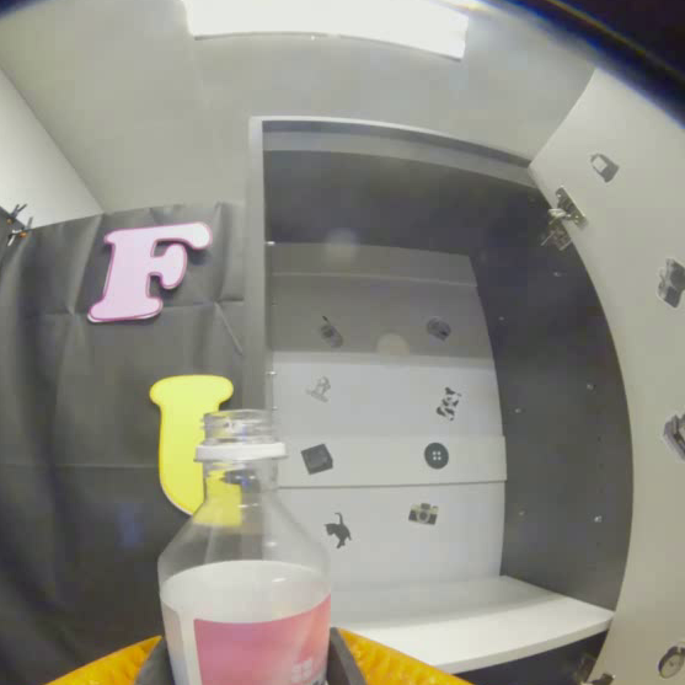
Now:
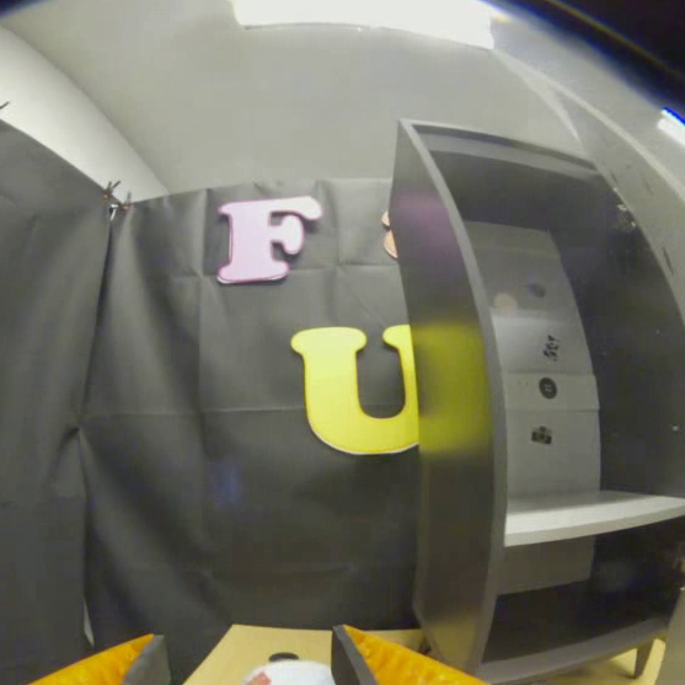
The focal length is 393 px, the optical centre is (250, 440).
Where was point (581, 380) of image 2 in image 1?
[484, 445]
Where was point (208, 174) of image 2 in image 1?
[140, 196]
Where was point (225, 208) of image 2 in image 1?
[111, 236]
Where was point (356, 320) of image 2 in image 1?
[225, 366]
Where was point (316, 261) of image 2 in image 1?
[195, 296]
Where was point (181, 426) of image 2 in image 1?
[33, 477]
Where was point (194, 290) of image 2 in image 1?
[63, 329]
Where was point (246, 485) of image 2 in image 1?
[92, 545]
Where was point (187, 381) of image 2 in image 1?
[43, 429]
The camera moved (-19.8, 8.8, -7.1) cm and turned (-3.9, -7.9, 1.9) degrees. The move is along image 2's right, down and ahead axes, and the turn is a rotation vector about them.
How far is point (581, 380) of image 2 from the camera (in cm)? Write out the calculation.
In image 1: (484, 445)
Lens distortion: too large to triangulate
Estimated depth: about 54.7 cm
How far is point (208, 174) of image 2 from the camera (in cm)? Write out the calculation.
In image 1: (140, 196)
Lens distortion: too large to triangulate
Estimated depth: about 221.1 cm
